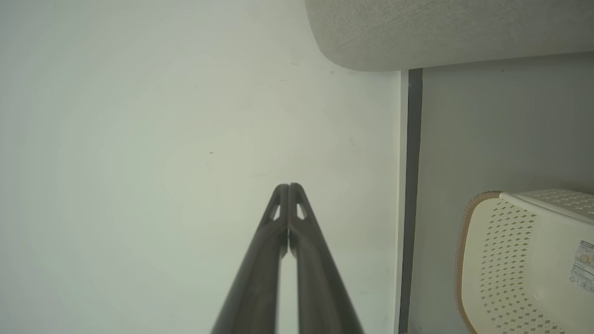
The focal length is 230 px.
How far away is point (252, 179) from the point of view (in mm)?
606

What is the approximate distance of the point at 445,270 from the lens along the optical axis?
2.048 feet

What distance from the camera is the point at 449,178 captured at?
55.6 cm

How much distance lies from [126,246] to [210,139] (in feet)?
1.234

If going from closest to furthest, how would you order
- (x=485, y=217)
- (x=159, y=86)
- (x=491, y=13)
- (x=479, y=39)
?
(x=491, y=13) → (x=479, y=39) → (x=485, y=217) → (x=159, y=86)

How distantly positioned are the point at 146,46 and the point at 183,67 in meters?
0.081

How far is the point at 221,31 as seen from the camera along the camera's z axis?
1.575ft

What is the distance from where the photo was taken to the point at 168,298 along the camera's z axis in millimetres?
679

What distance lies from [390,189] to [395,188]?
0.016 metres

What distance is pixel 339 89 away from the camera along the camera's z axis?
1.864ft

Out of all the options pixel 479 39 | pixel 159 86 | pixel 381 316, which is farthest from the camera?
pixel 381 316

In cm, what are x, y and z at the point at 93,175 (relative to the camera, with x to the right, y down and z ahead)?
(-48.4, 2.0, 52.7)

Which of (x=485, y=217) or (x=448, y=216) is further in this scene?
(x=448, y=216)

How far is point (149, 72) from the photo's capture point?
1.576ft

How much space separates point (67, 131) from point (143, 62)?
234mm

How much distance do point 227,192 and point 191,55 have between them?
0.335 metres

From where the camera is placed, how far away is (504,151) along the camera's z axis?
414 mm

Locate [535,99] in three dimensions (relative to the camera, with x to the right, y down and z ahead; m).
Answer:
(0.383, -0.109, 0.347)

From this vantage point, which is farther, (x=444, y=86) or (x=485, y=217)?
(x=444, y=86)

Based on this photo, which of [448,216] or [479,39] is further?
[448,216]

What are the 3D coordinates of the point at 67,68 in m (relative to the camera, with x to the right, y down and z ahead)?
(-0.477, -0.206, 0.448)

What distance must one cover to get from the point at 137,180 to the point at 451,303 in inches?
35.26

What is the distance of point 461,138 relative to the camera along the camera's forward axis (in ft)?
1.651
